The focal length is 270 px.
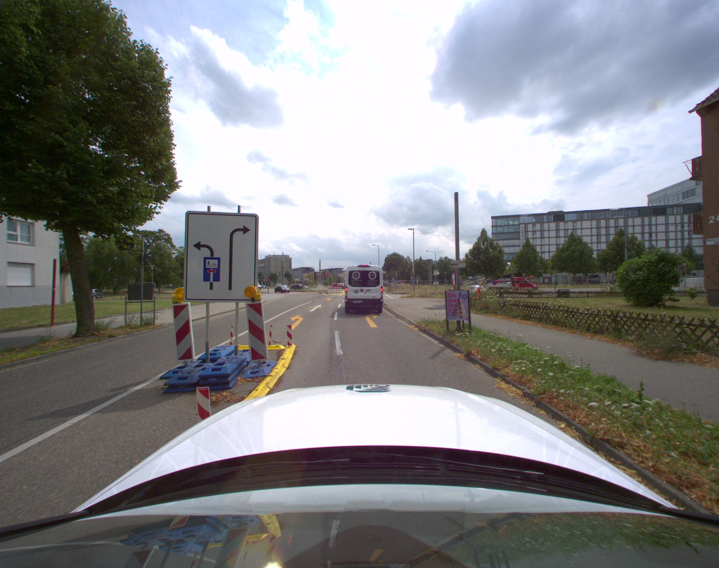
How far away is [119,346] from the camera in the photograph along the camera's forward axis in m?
7.48

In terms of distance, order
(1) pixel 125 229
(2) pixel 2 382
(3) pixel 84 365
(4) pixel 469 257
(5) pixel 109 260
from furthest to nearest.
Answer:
(4) pixel 469 257
(5) pixel 109 260
(1) pixel 125 229
(3) pixel 84 365
(2) pixel 2 382

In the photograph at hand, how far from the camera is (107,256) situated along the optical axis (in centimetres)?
4578

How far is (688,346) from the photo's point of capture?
481cm

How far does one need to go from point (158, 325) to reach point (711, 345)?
50.6 feet

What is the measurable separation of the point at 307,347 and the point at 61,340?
713 cm

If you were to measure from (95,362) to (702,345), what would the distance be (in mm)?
12003

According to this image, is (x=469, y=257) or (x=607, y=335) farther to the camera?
(x=469, y=257)

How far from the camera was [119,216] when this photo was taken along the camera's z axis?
27.3 feet

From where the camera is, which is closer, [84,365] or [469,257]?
[84,365]

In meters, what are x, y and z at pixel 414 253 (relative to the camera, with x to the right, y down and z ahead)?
(5.24, -2.98, 28.21)

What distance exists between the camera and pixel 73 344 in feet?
23.7

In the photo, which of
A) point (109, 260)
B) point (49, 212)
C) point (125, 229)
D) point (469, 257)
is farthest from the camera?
point (469, 257)

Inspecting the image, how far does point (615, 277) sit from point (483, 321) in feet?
28.0

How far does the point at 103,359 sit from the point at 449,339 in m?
8.03

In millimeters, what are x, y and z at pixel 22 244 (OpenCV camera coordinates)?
(-22136, -2419, 17403)

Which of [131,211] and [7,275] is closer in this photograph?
[131,211]

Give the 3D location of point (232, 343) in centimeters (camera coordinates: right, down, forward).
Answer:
(-335, 153, 684)

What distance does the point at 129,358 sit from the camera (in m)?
6.11

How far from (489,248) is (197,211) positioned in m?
69.0

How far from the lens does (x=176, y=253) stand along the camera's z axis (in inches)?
2412

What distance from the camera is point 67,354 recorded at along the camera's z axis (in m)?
6.71

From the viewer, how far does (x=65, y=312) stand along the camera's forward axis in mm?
14398
